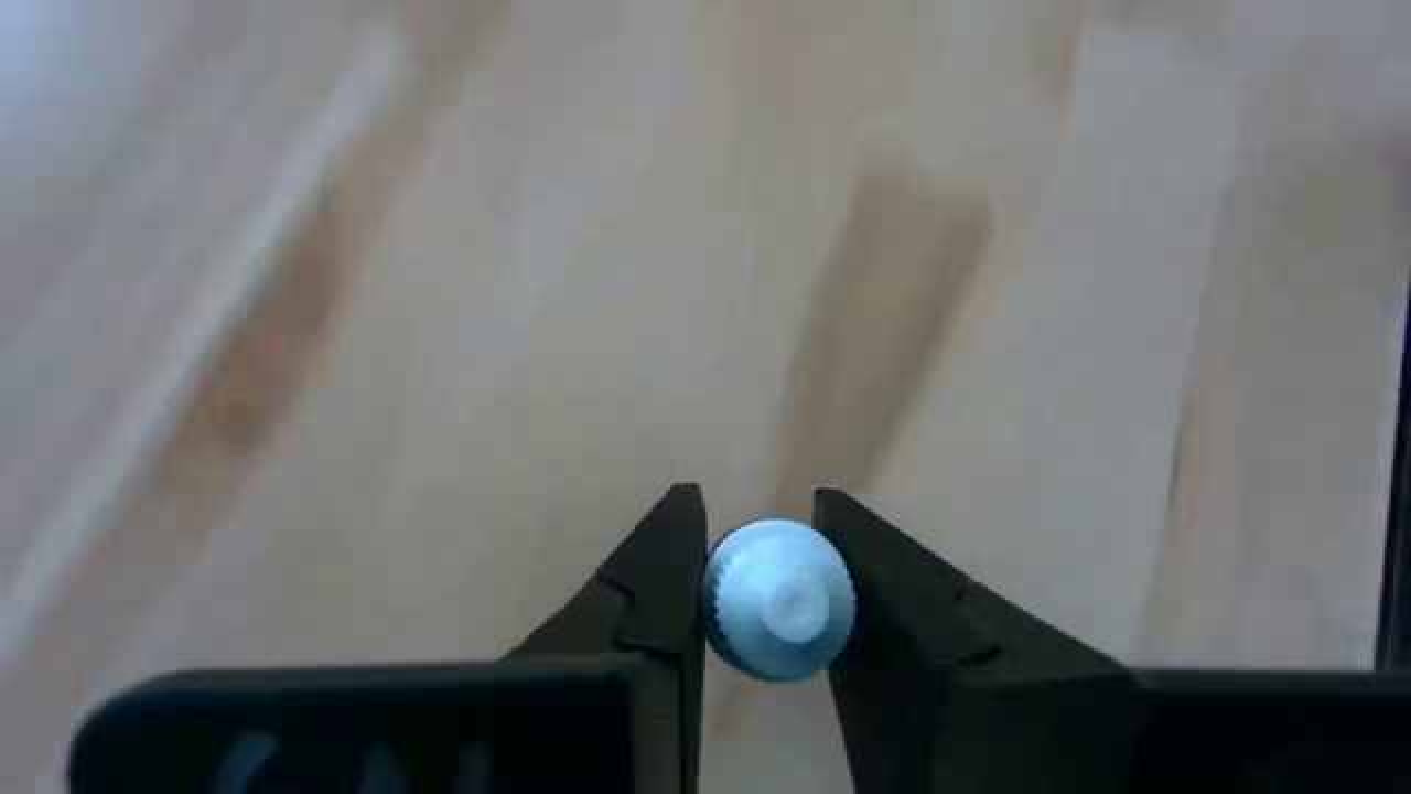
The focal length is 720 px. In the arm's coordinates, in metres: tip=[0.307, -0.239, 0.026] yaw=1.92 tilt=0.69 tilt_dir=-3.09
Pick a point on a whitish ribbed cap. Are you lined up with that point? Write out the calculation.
Whitish ribbed cap: pixel (777, 596)
Where the gripper would land, going straight down: (739, 544)
Offset right in the image ≈ -0.013 m (as if seen from straight overhead; perspective puts the point's pixel right of the landing spot)
Offset up in the image ≈ -0.011 m
Image right, in the arm's axes = (cos(yaw), sin(yaw)) = (cos(1.92), sin(1.92)) = (-0.342, 0.940)
Image up, in the arm's axes = (-sin(yaw), cos(yaw)) = (-0.940, -0.342)
Move = offset right × image right + offset up × image up = -0.013 × (-0.342, 0.940) + (-0.011) × (-0.940, -0.342) = (0.015, -0.008) m
New position = tip + move = (0.307, -0.239) + (0.015, -0.008) = (0.322, -0.247) m
Length of the move = √(0.015² + (-0.008)²) = 0.017 m
Lined up (within 0.02 m)? 0.017 < 0.02, so yes
